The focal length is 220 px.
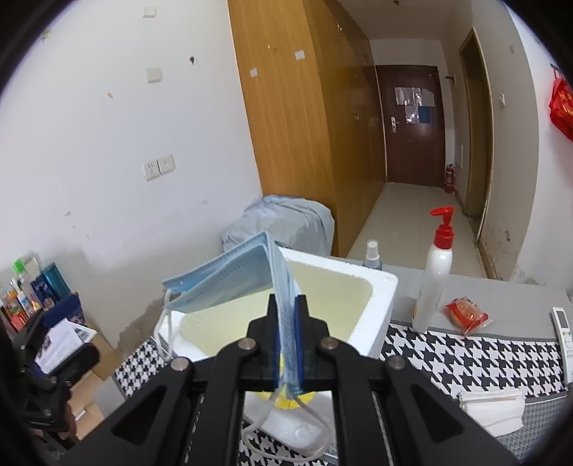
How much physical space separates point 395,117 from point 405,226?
2.026 m

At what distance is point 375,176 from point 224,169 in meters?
2.018

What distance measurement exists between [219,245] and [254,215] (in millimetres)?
306

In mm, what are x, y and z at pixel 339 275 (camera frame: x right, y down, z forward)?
(54, 32, 219)

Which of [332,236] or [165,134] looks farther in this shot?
[332,236]

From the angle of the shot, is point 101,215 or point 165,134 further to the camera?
point 165,134

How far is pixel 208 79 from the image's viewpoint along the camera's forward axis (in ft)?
3.361

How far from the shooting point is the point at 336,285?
227mm

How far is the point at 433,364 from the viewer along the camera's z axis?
0.233m

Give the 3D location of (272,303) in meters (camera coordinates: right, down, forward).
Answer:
(-0.007, 0.030, 0.108)

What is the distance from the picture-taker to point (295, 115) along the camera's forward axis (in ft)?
3.972

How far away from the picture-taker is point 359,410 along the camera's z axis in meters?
0.046

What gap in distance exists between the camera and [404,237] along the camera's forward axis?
1885 mm

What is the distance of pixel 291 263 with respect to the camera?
0.255 meters

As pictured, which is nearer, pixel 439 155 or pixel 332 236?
pixel 332 236

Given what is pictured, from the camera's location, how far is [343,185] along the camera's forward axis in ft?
4.929

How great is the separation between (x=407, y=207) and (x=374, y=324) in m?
2.770

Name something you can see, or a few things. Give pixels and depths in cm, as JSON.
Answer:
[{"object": "white foam box", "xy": [376, 297], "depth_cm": 17.6}]
